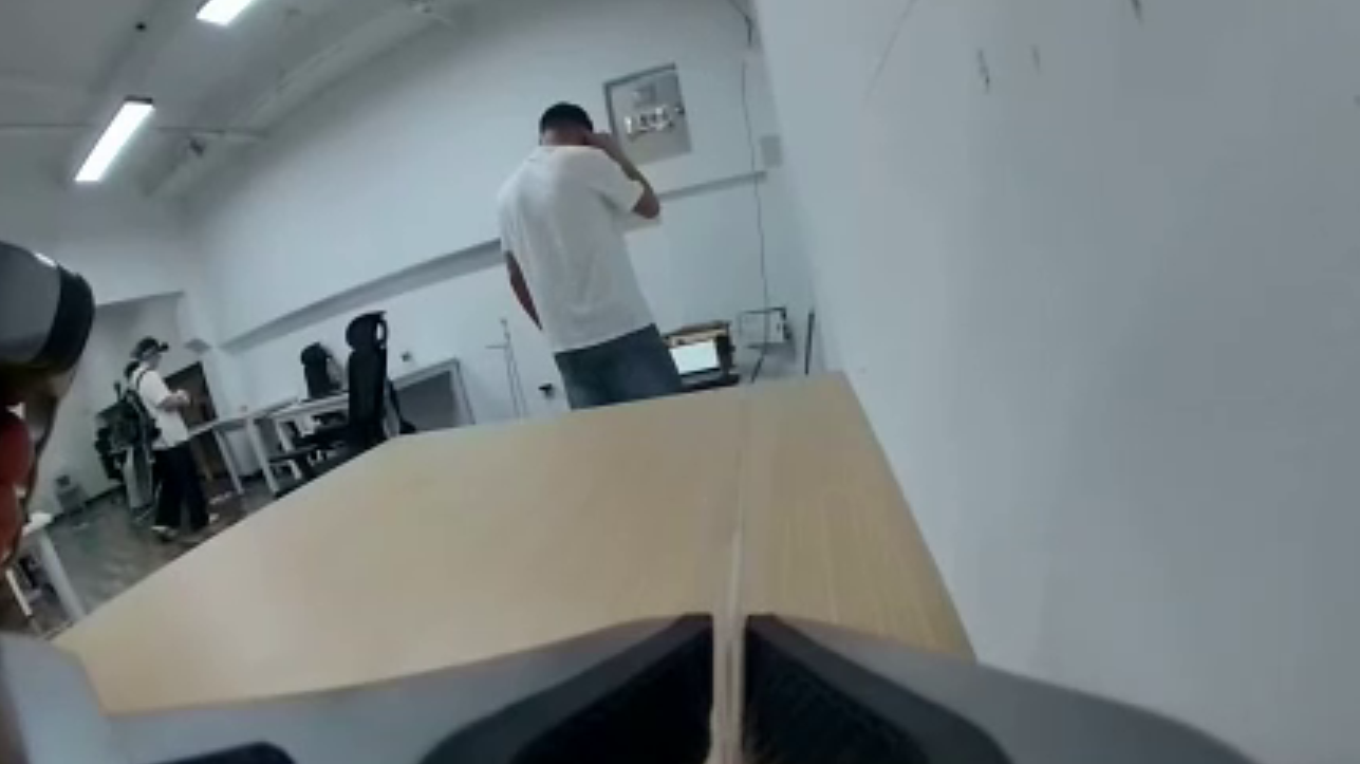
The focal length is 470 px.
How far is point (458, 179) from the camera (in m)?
2.816
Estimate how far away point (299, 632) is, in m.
0.314
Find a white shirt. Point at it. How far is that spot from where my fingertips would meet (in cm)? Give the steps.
Where the fingertips would meet: pixel (685, 610), depth ≈ 10.7 cm
White shirt: pixel (562, 210), depth ≈ 142.3 cm
Forward = object depth - fingertip depth = 142.3 - 10.7 = 131.6 cm
Right of the fingertips ≈ -47.6 cm
Down from the fingertips ≈ -60.9 cm
Straight-line distance = √(forward² + right² + down²) = √(131.6² + (-47.6)² + (-60.9)²) = 152.6 cm
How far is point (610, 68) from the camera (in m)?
2.503
